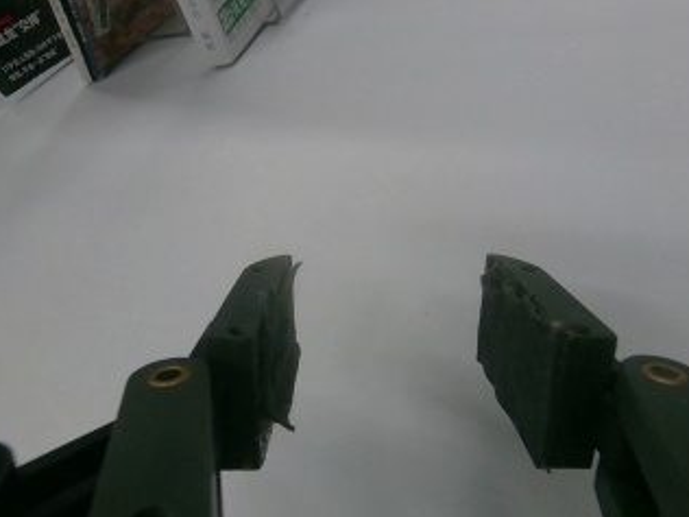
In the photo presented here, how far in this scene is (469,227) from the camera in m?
0.148

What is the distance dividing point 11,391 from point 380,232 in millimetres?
140

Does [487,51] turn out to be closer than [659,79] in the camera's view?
No

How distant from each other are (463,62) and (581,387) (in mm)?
174

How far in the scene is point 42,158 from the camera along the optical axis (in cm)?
27.8

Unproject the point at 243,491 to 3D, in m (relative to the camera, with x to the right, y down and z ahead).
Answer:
(-0.026, 0.059, 0.119)

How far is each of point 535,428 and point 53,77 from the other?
0.419 metres

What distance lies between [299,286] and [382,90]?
0.107 metres

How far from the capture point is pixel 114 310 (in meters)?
0.176

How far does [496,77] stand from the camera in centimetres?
19.3

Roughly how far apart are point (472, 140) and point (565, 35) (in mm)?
71

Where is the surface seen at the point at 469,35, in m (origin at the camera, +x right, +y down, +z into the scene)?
(0.058, -0.103, 0.219)

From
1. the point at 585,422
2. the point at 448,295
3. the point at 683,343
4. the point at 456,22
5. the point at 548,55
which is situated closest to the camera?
the point at 585,422

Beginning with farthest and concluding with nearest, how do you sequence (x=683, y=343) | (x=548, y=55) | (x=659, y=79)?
(x=548, y=55) > (x=659, y=79) > (x=683, y=343)

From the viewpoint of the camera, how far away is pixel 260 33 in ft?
0.965

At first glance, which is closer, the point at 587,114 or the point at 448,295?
the point at 448,295

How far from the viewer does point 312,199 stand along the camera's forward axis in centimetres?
18.0

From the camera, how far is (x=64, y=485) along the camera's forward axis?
6.2 cm

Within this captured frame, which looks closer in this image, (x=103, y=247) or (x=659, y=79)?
(x=659, y=79)

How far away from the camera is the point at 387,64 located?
226mm

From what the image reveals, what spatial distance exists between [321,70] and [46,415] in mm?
191

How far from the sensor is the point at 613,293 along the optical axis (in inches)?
4.75

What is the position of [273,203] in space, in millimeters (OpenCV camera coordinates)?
(-28, -21, 186)
